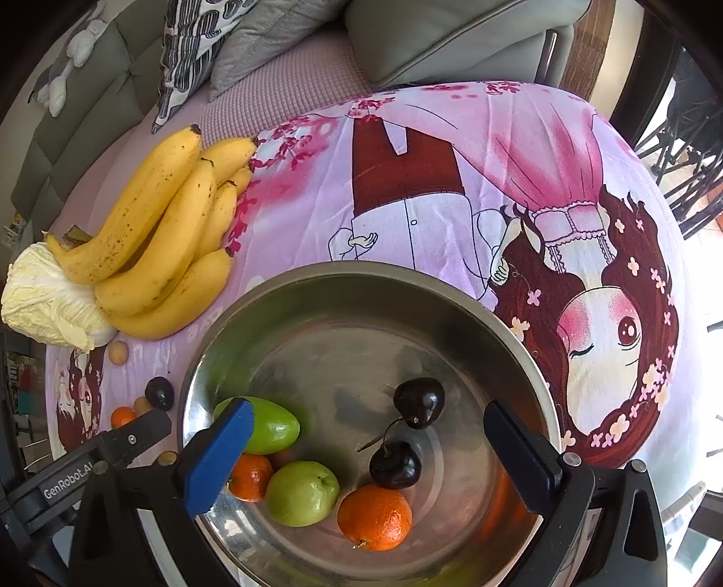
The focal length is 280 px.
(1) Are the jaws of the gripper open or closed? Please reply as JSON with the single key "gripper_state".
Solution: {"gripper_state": "open"}
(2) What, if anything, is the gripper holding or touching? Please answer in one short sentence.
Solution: The gripper does not appear to be holding anything; its jaws are open above the metal bowl.
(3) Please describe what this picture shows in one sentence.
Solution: The picture shows an open robotic gripper above a large metal bowl containing several fruits, which rests on a pink and purple illustrated cloth beside a bunch of bananas and a pale, leafy cabbage.
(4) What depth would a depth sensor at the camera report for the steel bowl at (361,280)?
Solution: Roughly 14.4 centimeters.
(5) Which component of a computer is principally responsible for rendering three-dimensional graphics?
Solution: The graphics processing unit (GPU).
